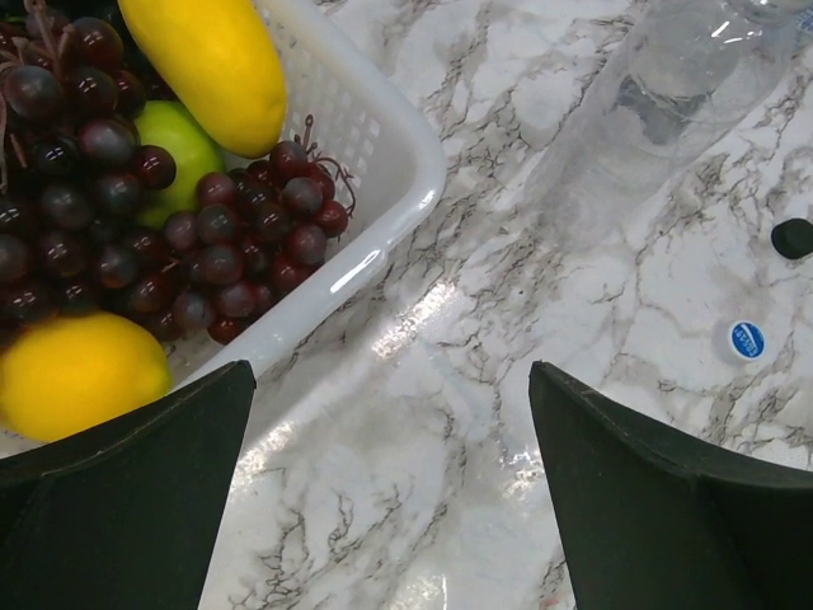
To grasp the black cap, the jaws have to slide right.
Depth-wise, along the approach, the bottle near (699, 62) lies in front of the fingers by 11.6 cm.
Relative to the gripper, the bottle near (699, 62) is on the right.
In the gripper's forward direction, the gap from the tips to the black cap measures 19.6 cm.
